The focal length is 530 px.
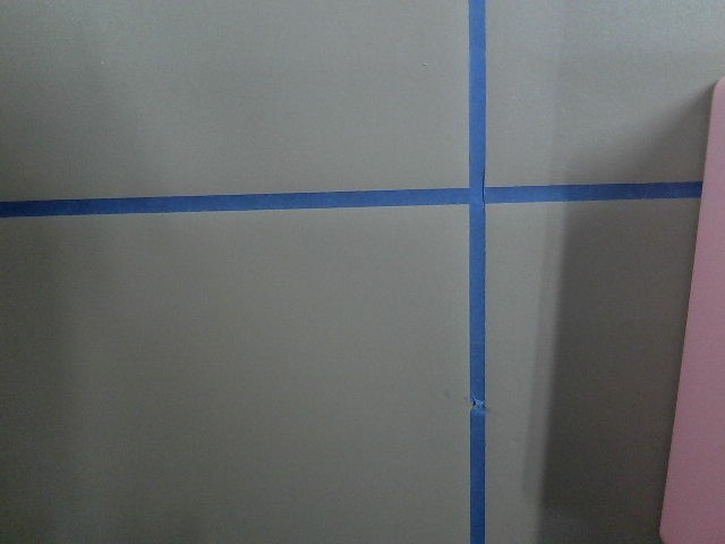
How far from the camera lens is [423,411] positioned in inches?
13.59

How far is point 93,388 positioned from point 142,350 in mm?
43

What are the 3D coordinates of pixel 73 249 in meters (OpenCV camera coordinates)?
(-0.187, -0.016, 0.339)

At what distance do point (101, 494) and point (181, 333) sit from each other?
0.424ft

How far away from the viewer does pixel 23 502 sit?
0.364 meters

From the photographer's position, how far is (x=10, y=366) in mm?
351

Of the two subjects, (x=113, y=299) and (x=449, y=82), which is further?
(x=113, y=299)

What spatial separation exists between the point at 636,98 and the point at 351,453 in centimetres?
28.5

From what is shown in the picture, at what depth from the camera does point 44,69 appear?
0.325 m

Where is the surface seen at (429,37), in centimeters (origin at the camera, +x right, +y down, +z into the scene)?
(4.0, -14.2, 31.5)

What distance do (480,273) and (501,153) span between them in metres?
0.075

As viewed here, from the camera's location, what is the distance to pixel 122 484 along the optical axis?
35.9cm

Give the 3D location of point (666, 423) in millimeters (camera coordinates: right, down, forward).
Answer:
(197, 96, 340)

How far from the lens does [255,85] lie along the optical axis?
1.056ft

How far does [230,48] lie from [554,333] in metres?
0.268

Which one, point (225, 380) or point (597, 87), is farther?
point (225, 380)

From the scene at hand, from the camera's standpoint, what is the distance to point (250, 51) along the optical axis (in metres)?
0.319

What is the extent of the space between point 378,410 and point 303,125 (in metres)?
0.189

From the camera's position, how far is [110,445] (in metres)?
0.356

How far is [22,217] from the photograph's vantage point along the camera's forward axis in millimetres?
338
